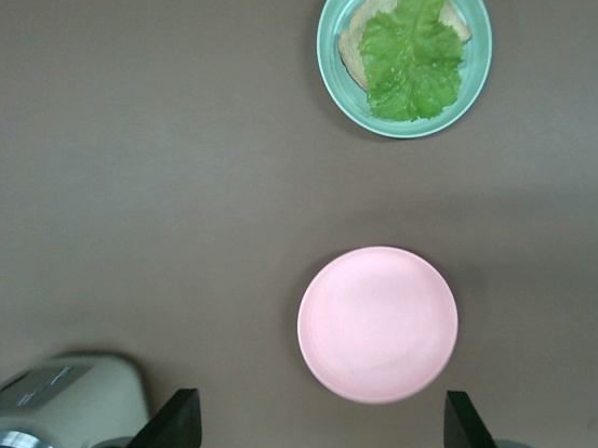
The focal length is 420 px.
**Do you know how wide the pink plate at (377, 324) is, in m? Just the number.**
0.199

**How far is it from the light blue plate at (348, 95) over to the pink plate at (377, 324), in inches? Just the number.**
11.1

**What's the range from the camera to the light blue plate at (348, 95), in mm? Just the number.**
485

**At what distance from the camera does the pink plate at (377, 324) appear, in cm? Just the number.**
54.3

